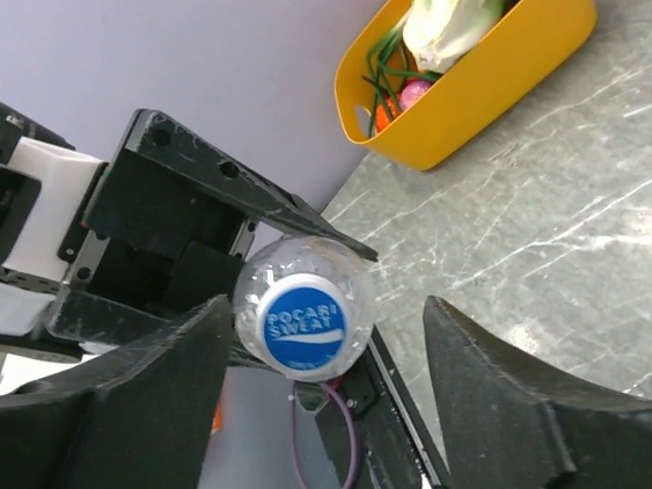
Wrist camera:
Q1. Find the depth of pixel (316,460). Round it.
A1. That's 0.60 m.

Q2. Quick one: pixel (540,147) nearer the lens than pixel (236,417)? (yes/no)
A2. Yes.

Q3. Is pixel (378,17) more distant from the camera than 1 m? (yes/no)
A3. No.

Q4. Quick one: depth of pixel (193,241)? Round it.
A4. 0.24 m, roughly.

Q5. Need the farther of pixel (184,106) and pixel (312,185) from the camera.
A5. Pixel (312,185), by depth.

